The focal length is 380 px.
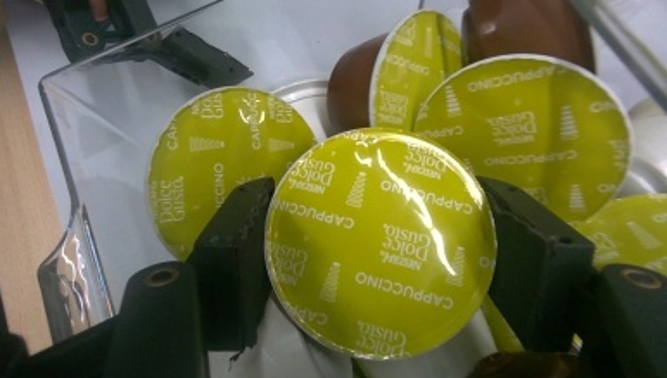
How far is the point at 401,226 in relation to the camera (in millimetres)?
73

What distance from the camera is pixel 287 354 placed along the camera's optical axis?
0.236 ft

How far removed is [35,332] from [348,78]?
0.197 metres

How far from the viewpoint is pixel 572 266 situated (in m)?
0.063

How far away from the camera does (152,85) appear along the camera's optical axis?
0.200 meters

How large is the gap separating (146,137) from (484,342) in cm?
17.8

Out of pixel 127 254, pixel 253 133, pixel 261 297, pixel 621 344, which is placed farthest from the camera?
pixel 127 254

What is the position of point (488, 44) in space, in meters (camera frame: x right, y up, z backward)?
(0.047, 0.044, -0.113)

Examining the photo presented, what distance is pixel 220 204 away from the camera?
0.085 metres

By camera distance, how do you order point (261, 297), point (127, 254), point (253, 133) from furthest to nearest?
point (127, 254), point (253, 133), point (261, 297)

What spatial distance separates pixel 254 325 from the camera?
73mm

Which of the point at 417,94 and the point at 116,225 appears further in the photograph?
the point at 116,225

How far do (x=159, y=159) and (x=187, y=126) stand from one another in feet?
0.034

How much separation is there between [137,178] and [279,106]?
0.373 feet

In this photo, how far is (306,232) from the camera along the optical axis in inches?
2.95

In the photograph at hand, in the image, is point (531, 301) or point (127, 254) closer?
point (531, 301)

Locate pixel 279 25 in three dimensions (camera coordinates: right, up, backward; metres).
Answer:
(-0.030, 0.092, -0.209)

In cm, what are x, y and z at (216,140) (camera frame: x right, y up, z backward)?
(-3.0, 1.2, -9.6)

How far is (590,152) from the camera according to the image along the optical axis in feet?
0.296

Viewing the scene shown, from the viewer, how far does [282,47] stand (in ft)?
0.671

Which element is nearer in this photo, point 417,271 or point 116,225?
point 417,271
